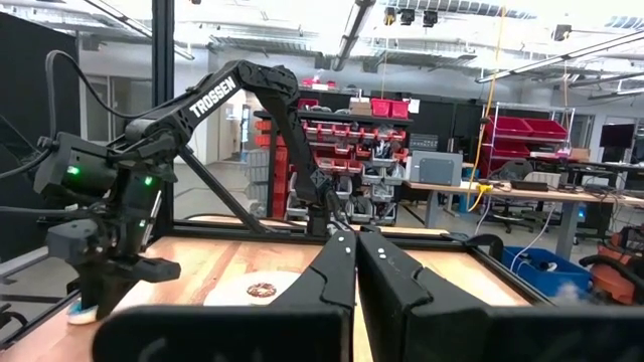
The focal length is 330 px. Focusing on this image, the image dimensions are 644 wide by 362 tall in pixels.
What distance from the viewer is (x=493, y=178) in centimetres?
275.2

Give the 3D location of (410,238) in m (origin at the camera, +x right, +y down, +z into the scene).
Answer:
(0.215, 0.139, 0.800)

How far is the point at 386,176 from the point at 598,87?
177.30 inches

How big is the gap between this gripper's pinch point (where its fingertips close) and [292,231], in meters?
0.701

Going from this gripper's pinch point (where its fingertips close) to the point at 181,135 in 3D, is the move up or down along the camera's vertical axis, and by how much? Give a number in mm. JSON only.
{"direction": "up", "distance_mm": 86}

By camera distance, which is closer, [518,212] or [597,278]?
[597,278]

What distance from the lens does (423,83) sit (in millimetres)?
4785

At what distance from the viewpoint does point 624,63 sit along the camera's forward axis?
4480 mm

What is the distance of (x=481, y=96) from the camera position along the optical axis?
476.4 cm

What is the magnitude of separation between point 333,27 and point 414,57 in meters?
1.242

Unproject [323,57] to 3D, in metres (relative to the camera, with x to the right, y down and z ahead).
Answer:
(0.015, -1.842, 4.816)

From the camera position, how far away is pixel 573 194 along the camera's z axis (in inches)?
94.46

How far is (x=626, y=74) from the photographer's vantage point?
4.487 m

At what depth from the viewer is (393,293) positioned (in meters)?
0.066

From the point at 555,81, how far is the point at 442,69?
5.562ft

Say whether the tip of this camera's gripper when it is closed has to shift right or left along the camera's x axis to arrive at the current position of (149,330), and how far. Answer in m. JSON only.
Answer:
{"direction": "left", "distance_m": 0.030}

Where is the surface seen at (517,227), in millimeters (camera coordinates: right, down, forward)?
(2130, 496, 3533)

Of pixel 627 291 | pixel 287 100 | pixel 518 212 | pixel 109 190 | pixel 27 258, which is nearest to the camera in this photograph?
pixel 109 190

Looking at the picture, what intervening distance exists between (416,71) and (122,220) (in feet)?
16.254

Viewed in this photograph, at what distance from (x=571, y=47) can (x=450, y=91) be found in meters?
1.568

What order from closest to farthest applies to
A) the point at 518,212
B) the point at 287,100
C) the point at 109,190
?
the point at 109,190, the point at 287,100, the point at 518,212

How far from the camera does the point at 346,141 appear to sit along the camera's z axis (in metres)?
2.302

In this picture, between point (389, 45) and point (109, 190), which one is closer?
point (109, 190)

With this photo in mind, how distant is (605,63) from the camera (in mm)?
4499

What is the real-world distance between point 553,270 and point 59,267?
11.458ft

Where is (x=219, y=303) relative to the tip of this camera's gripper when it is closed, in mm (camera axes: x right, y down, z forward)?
(-157, 154, 353)

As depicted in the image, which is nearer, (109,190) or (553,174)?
(109,190)
